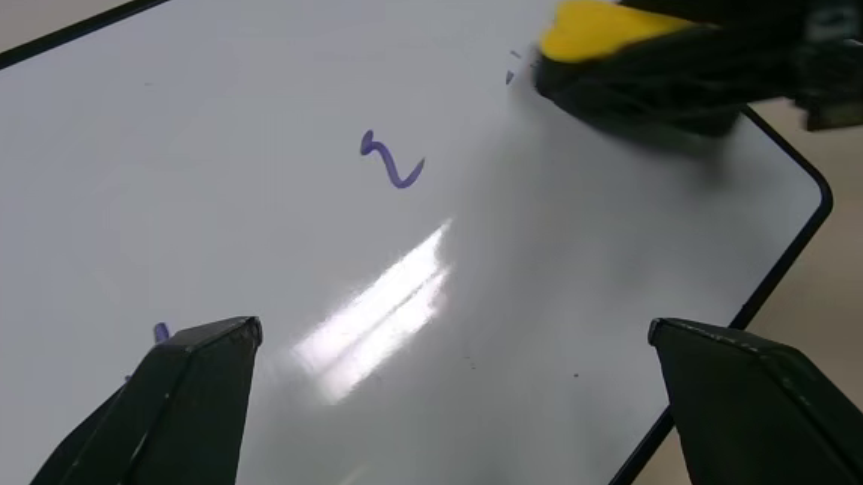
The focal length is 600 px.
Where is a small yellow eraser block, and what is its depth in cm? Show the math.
Pixel: (592, 29)
Endpoints: (547, 30), (675, 30)
Apparent span = 675 − 547 = 128 px
True span ≈ 3.8 cm
Distance = focal length × true span ÷ apparent span = 600 × 3.8 ÷ 128 = 17.8 cm
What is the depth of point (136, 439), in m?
0.063
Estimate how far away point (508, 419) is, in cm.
15.7
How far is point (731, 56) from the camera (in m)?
0.156
